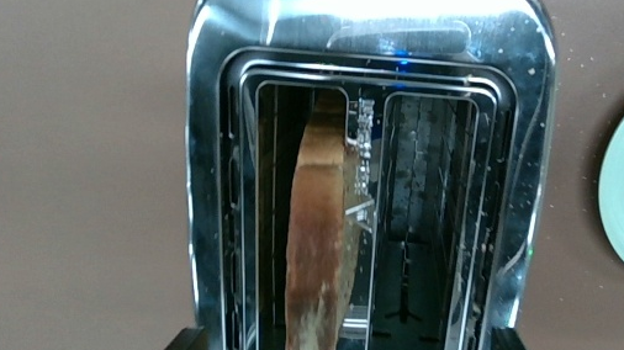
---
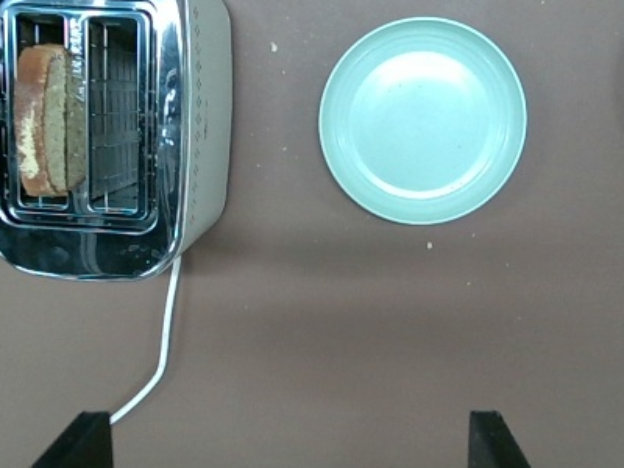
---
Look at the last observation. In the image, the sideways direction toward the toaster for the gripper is left.
